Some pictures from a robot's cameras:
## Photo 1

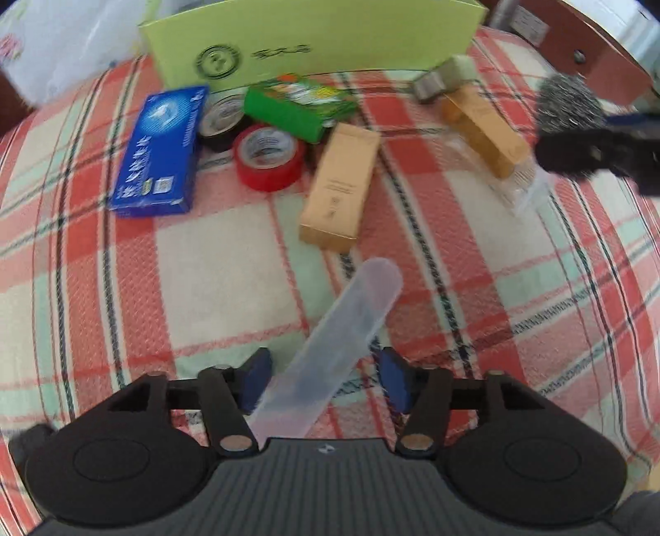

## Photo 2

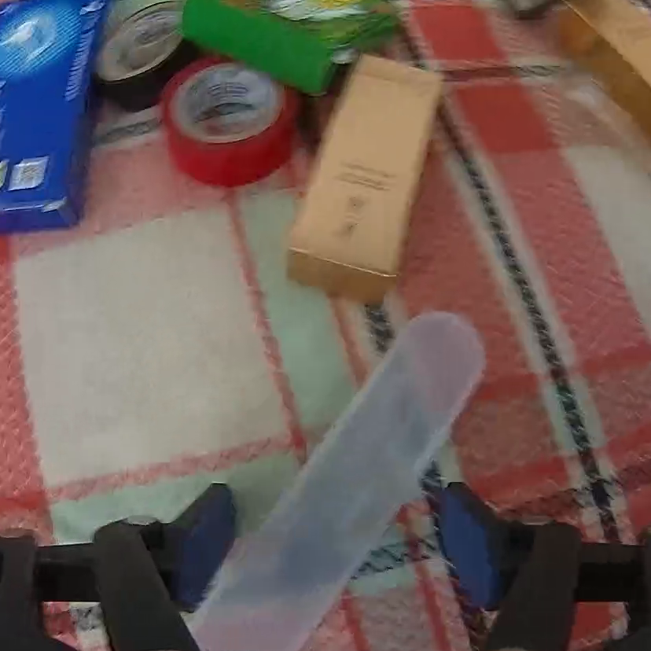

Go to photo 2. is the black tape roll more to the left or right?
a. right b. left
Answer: b. left
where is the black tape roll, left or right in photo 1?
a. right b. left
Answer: b. left
